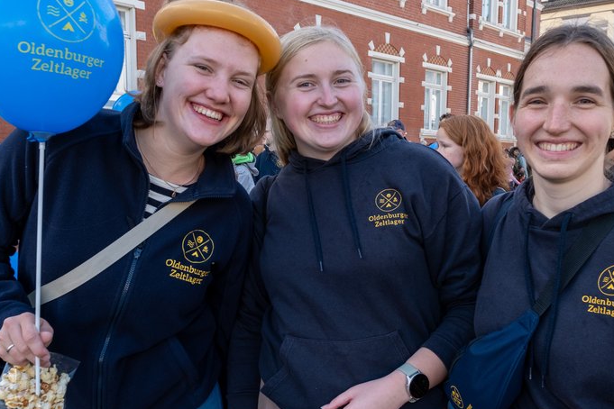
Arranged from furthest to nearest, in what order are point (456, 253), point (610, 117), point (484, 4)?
point (484, 4), point (456, 253), point (610, 117)

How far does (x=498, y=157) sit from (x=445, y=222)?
8.11 ft

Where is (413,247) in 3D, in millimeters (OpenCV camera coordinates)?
(341, 137, 1593)

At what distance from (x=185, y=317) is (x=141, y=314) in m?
0.17

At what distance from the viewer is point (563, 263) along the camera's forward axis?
130 cm

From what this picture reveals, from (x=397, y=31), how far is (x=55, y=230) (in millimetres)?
13304

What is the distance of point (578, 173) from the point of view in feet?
4.37

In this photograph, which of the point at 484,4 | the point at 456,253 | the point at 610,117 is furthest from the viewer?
the point at 484,4

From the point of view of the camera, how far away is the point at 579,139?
4.35 feet

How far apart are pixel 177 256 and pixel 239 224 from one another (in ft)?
0.79

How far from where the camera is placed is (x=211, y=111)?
5.31 ft

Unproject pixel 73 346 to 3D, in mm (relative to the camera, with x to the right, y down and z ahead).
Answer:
(-718, 437, 1584)

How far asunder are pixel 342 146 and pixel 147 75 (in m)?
0.71

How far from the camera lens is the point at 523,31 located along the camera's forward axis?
18450 mm

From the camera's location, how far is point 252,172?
5937 millimetres

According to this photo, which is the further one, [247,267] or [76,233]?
[247,267]

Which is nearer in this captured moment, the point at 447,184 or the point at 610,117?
the point at 610,117

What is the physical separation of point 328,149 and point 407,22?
13.2 metres

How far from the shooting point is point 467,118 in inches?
155

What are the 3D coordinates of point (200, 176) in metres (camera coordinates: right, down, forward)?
(-0.36, -0.10, 1.72)

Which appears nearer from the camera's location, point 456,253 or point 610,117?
point 610,117

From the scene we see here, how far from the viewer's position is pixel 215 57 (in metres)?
1.58

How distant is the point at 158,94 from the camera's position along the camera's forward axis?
5.73 ft
